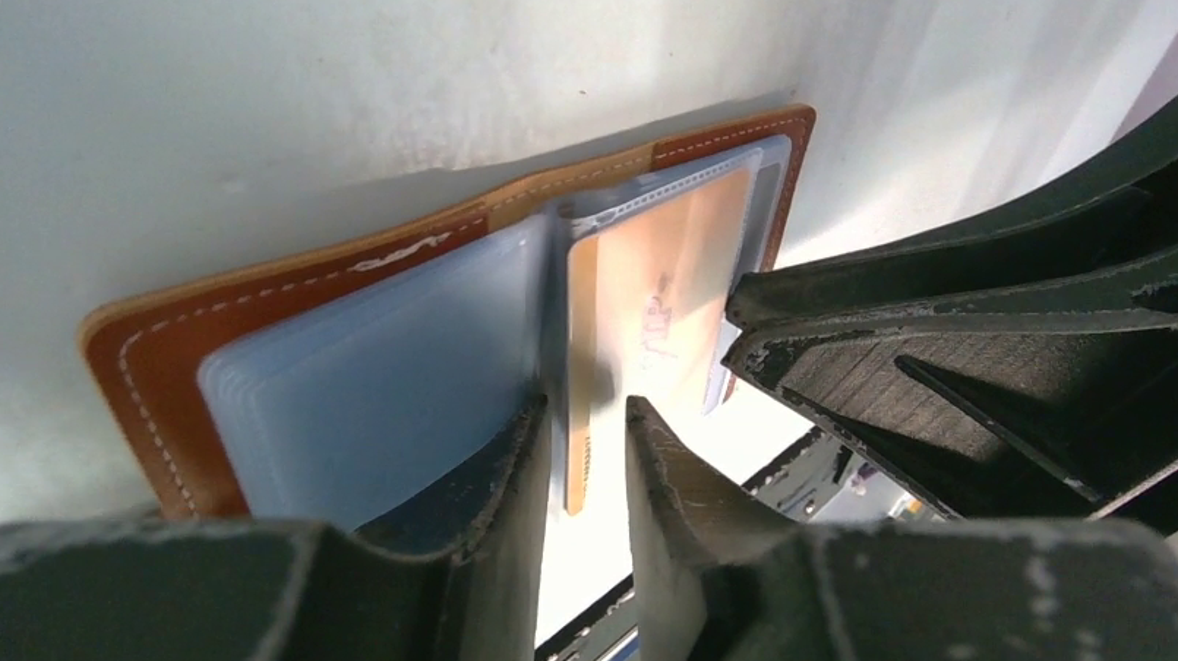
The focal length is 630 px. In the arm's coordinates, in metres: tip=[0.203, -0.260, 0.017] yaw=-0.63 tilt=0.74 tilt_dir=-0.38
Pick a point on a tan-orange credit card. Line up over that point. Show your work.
Tan-orange credit card: pixel (650, 269)
Where the gripper would land: (577, 403)
Gap right in the picture ≈ 0.023 m
Gap up in the picture ≈ 0.028 m
Picture right, in the arm's axes = (cos(yaw), sin(yaw)) = (cos(-0.63), sin(-0.63)) = (0.808, -0.589)
Picture up, in the arm's axes = (-sin(yaw), cos(yaw)) = (0.589, 0.808)
Move = gap right * picture right + gap up * picture up = 0.023 * (0.808, -0.589) + 0.028 * (0.589, 0.808) = (0.035, 0.009) m
Goal = tip + move = (0.203, -0.260) + (0.035, 0.009) = (0.238, -0.251) m
Distance to move = sqrt(0.035^2 + 0.009^2) = 0.036 m
Already lined up (within 0.02 m)? 0.036 >= 0.02, so no
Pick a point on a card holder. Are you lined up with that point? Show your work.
Card holder: pixel (151, 335)
Where the gripper would land: (577, 403)
Gap right in the picture ≈ -0.068 m
Gap up in the picture ≈ 0.059 m
Picture right, in the arm's axes = (cos(yaw), sin(yaw)) = (cos(-0.63), sin(-0.63)) = (0.808, -0.589)
Picture up, in the arm's axes = (-sin(yaw), cos(yaw)) = (0.589, 0.808)
Move = gap right * picture right + gap up * picture up = -0.068 * (0.808, -0.589) + 0.059 * (0.589, 0.808) = (-0.020, 0.088) m
Goal = tip + move = (0.203, -0.260) + (-0.020, 0.088) = (0.183, -0.172) m
Distance to move = sqrt((-0.020)^2 + 0.088^2) = 0.090 m
Lined up (within 0.02 m)? 0.090 >= 0.02, so no
